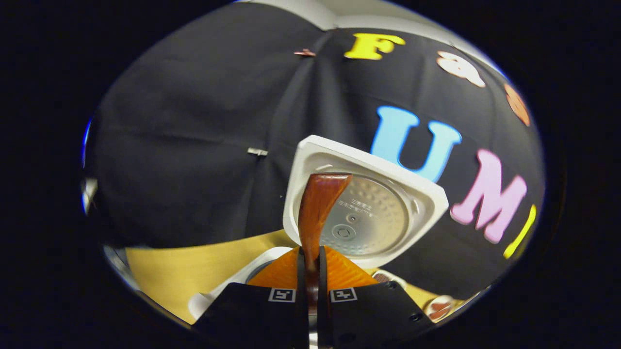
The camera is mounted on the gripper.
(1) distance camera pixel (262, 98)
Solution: 671mm
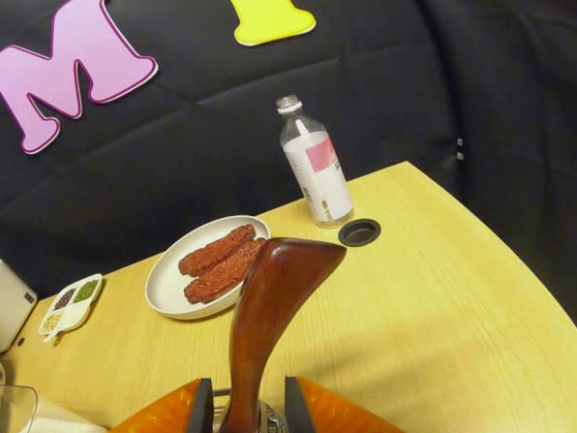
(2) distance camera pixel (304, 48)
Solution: 523mm
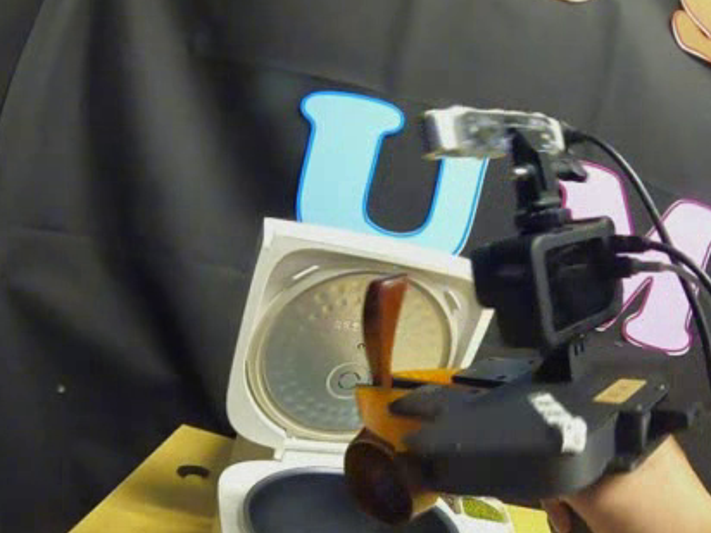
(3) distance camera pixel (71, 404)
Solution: 851mm
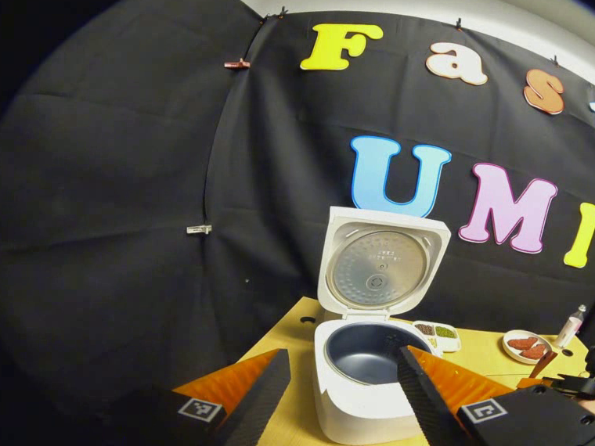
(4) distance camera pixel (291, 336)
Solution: 614mm
